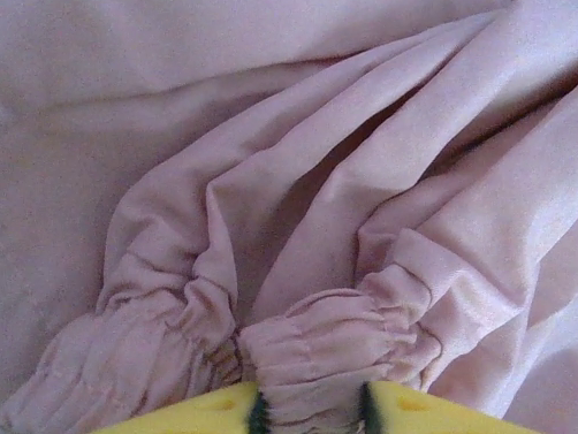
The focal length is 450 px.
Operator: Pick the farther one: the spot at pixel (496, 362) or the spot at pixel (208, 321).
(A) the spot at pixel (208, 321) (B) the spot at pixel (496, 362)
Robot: (B)
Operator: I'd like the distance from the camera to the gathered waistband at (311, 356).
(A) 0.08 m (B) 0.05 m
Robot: (A)
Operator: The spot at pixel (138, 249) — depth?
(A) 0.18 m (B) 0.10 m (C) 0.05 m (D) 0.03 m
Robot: (B)
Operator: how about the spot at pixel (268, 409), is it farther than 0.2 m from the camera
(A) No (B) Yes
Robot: (A)
